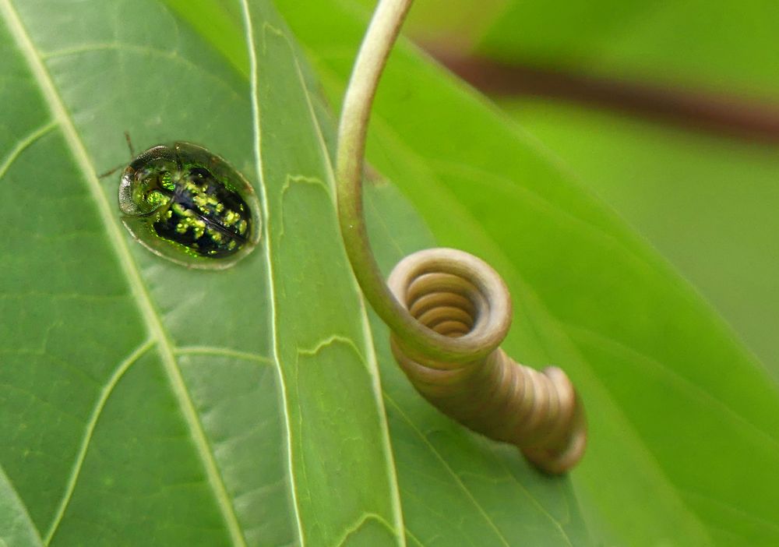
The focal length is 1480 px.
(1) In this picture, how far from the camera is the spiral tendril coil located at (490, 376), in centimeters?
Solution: 5.5 centimeters
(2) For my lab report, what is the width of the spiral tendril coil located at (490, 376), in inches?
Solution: 0.2 inches
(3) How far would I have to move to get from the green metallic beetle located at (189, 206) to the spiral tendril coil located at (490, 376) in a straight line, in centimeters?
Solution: 1.5 centimeters
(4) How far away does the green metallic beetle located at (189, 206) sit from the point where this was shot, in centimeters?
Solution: 6.2 centimeters
